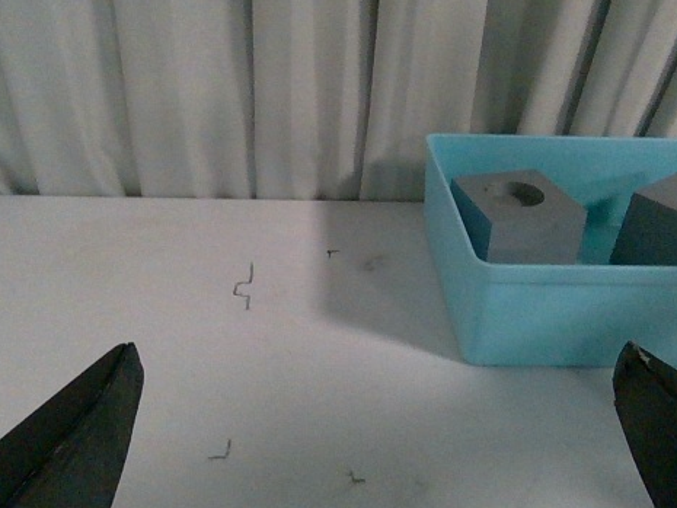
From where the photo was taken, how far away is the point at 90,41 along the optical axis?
21.90 inches

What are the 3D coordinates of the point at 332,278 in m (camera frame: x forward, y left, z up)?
(0.558, 0.006, -0.023)

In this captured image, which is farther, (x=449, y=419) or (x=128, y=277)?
(x=128, y=277)

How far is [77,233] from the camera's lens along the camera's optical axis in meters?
0.604

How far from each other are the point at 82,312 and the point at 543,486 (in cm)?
39.1

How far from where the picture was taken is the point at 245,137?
2.077 ft

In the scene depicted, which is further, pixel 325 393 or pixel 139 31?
pixel 139 31

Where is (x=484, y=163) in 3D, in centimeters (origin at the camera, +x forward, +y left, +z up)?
(61.1, -15.2, 9.5)

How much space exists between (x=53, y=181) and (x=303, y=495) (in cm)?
48.0

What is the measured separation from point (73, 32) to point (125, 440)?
558mm

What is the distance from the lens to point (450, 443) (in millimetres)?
409

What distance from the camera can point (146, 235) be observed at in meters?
0.609

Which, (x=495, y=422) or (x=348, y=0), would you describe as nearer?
(x=495, y=422)

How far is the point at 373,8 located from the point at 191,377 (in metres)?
0.379

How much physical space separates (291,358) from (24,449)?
1.321 ft

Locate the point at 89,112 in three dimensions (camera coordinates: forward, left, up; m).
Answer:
(0.599, 0.265, 0.150)

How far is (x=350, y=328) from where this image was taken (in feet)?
1.648

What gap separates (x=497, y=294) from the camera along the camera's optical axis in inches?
16.50

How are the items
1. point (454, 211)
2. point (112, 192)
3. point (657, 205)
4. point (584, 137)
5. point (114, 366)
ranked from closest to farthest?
point (114, 366)
point (454, 211)
point (657, 205)
point (584, 137)
point (112, 192)

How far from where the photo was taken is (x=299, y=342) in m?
0.487

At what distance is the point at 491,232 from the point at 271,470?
0.258m

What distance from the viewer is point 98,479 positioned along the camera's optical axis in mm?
84

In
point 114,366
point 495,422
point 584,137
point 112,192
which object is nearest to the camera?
point 114,366
